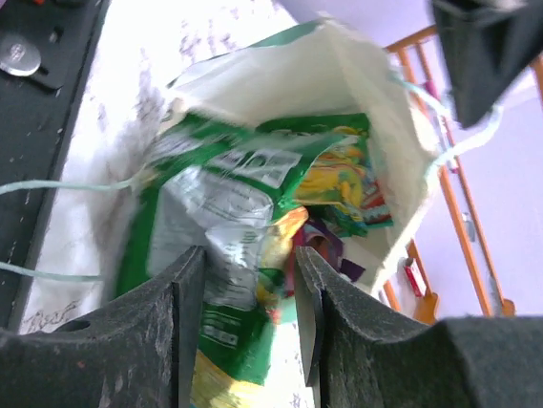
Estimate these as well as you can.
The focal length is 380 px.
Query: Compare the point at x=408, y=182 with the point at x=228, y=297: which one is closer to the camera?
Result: point at x=228, y=297
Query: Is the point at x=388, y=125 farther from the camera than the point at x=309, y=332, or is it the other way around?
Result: point at x=388, y=125
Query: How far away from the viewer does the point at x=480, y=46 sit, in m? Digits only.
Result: 0.198
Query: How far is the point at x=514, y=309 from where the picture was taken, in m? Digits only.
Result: 0.640
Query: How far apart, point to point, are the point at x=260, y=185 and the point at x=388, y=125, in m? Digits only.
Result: 0.097
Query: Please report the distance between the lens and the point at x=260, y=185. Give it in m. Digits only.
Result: 0.169
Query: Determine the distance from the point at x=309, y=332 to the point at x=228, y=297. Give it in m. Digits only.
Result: 0.062
